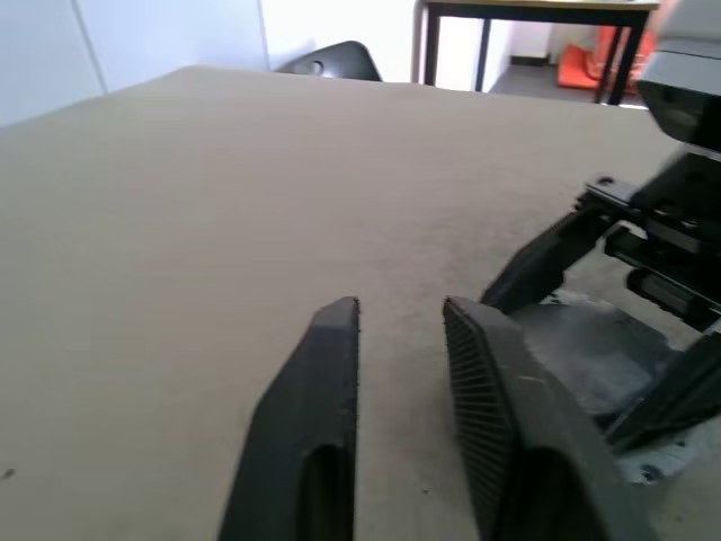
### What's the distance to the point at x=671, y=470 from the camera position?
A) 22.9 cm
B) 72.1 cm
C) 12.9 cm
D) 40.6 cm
C

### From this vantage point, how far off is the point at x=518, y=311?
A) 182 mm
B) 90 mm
A

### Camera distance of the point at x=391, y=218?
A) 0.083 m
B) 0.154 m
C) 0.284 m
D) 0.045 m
C

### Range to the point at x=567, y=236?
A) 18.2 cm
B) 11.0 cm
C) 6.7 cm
A

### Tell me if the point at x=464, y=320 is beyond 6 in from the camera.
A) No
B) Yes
A

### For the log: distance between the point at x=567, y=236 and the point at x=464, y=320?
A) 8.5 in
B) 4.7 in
B

